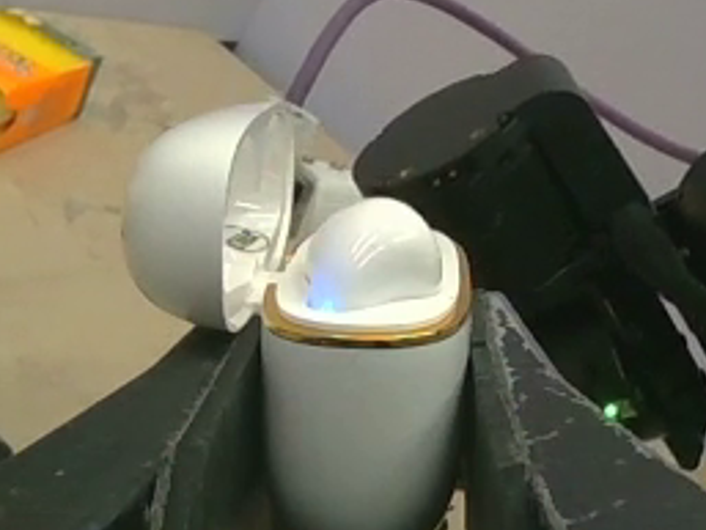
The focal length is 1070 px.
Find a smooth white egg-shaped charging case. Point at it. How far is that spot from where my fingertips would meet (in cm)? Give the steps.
Where the fingertips would meet: pixel (370, 323), depth ≈ 14.8 cm
Smooth white egg-shaped charging case: pixel (361, 303), depth ≈ 11.2 cm
Forward = object depth - fingertip depth = 11.2 - 14.8 = -3.6 cm
Right of the fingertips ≈ 0.1 cm
Down from the fingertips ≈ -0.8 cm
Straight-line distance = √(forward² + right² + down²) = √((-3.6)² + 0.1² + (-0.8)²) = 3.7 cm
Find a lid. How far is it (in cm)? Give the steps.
Position in the image: (212, 185)
Opposite edges: (195, 323), (221, 110)
Size in pixels = √((221 - 195)² + (323 - 110)²) = 215 px
Actual size ≈ 2.4 cm
Distance from the camera = focal length × actual size / size in pixels = 1070 × 2.4 / 215 = 11.9 cm
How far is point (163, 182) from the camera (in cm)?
11.1
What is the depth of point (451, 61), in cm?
91.6
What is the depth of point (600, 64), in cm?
84.3
